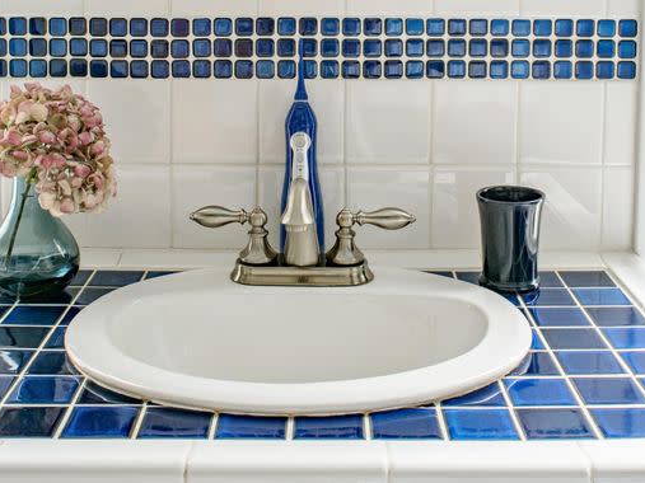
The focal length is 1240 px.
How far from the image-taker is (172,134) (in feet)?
6.01

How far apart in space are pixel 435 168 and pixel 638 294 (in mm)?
359

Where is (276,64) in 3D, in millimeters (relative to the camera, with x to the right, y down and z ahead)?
(-67, -260, 1810)

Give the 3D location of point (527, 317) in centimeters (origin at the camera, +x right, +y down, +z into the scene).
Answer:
(26, 10, 156)

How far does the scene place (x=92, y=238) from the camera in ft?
6.11

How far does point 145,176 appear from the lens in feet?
6.04

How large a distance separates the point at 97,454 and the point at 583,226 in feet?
3.23

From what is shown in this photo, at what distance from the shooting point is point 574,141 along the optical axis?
6.05 ft

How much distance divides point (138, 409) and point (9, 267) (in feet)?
1.44

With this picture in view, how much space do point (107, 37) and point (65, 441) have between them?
821 mm

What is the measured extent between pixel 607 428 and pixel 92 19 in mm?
999

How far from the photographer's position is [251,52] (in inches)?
71.2

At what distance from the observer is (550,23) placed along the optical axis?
1.82m

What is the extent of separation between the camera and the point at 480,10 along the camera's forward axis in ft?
5.94

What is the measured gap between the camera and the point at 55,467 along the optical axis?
43.5 inches

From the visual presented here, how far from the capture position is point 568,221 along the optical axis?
1.87 meters

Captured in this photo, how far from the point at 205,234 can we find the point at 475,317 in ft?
1.61

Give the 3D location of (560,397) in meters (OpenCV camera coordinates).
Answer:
(0.25, 0.16, 1.28)
